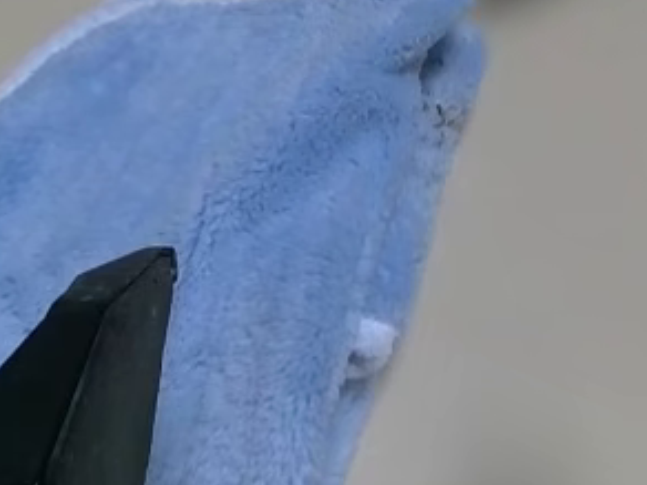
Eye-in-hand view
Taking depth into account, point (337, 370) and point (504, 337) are 2 in apart.
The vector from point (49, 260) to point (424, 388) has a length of 4 in.
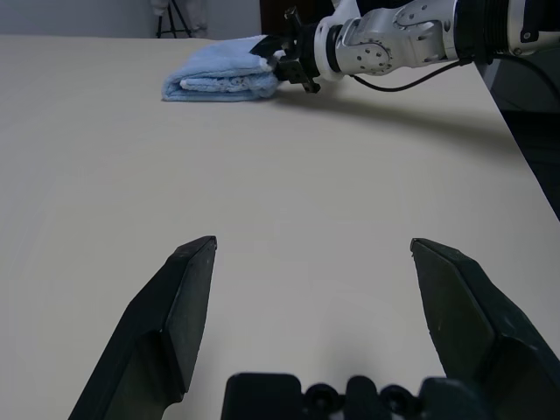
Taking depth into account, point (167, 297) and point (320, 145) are 13 in apart.
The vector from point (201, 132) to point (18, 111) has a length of 13 in.
